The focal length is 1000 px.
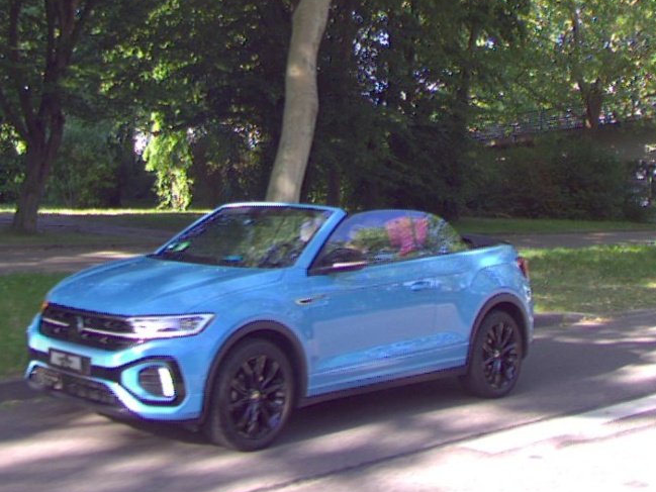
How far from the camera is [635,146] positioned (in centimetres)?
4542

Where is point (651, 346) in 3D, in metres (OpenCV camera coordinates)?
(3.32, 0.98, 11.18)

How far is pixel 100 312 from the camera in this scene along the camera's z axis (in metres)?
6.12

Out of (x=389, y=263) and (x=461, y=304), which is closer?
(x=389, y=263)

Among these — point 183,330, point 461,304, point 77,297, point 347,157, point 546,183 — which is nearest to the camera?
point 183,330

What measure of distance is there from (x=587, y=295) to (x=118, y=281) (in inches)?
399

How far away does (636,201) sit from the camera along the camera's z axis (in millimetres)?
42337

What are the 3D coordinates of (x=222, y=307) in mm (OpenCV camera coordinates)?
(-631, 349, 5912)

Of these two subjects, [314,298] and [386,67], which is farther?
[386,67]

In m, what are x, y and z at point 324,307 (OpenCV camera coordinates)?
(-0.04, 0.38, 6.53)

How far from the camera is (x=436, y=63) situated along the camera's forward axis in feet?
95.0

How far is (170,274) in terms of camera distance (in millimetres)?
6364

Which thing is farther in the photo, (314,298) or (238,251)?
(238,251)

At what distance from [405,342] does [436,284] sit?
527 mm

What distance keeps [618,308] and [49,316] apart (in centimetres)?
933

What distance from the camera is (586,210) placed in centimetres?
3997

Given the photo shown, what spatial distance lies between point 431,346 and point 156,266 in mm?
2043

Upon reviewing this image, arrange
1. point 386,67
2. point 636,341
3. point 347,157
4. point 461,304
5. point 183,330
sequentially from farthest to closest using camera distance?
point 386,67
point 347,157
point 636,341
point 461,304
point 183,330

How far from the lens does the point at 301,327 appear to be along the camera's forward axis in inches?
248

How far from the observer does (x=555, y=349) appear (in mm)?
10594

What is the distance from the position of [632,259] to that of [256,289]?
15042mm

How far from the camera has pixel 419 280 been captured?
7.29 meters

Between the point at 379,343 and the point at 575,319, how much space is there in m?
6.73
